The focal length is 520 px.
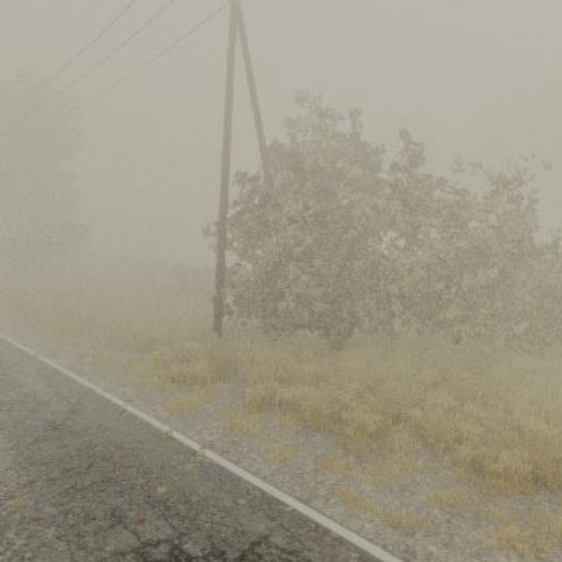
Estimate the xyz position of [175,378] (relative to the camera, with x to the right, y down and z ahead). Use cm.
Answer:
(-234, 217, 1171)

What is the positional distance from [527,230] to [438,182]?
2689 millimetres

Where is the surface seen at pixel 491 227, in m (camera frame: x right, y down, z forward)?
(5.70, -1.44, 13.83)

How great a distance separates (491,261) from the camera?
13639 millimetres

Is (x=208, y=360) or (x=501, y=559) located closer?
(x=501, y=559)

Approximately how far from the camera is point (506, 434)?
8.36 meters

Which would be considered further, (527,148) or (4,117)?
(527,148)

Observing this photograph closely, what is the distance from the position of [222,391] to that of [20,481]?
513cm

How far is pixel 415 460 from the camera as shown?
7.51 m

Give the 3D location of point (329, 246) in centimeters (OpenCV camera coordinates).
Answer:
(137, -95, 1436)

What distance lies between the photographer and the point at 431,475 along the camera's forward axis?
7.35 meters

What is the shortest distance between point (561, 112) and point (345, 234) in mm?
32357

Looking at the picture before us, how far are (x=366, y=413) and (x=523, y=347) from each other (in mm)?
8236

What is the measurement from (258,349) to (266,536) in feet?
29.7

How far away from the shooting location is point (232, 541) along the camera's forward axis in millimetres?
5382

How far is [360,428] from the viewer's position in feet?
26.5

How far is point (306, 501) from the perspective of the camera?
258 inches

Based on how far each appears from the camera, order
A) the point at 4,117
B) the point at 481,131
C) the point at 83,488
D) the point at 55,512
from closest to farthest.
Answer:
1. the point at 55,512
2. the point at 83,488
3. the point at 4,117
4. the point at 481,131

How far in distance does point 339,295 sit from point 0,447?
9.59 meters

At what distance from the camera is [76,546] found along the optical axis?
5227 millimetres

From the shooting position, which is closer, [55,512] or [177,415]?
[55,512]

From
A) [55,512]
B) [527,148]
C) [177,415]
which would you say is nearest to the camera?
[55,512]

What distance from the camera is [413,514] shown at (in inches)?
249
